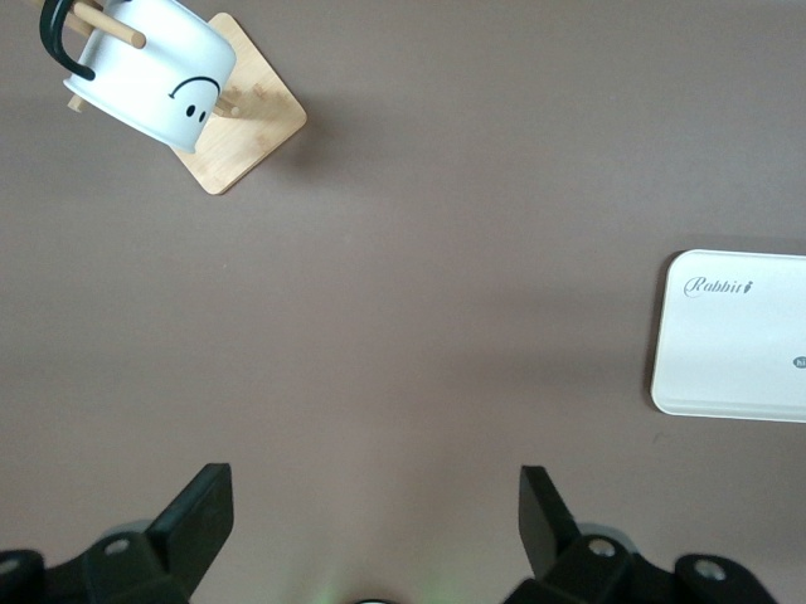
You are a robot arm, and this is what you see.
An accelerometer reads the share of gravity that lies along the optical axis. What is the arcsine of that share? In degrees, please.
82

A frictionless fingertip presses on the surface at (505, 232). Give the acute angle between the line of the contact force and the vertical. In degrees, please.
0

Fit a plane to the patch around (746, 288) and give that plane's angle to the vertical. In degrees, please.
89

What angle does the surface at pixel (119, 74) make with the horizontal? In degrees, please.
17

